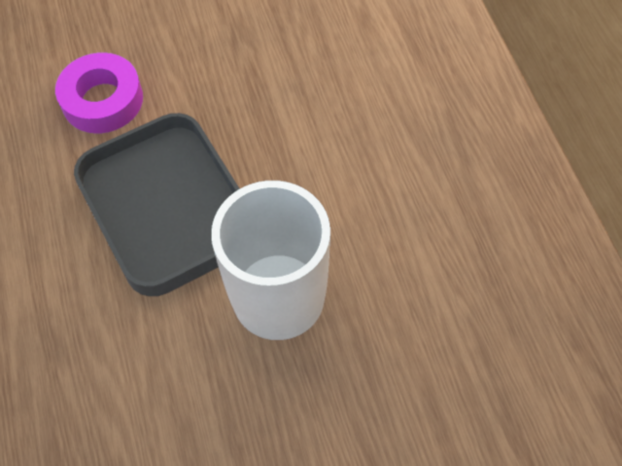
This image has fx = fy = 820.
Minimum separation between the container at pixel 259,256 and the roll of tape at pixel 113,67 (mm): 154mm
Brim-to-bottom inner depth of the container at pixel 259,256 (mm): 87mm
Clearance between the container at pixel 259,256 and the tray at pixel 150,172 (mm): 8mm
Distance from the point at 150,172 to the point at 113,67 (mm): 93mm
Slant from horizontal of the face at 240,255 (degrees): 87 deg
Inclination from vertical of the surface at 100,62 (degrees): 90 deg
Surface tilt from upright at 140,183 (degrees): 90 deg
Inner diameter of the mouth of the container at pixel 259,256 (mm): 60mm
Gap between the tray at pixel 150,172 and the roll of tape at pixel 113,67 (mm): 19mm
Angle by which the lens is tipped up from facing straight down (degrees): 28 deg
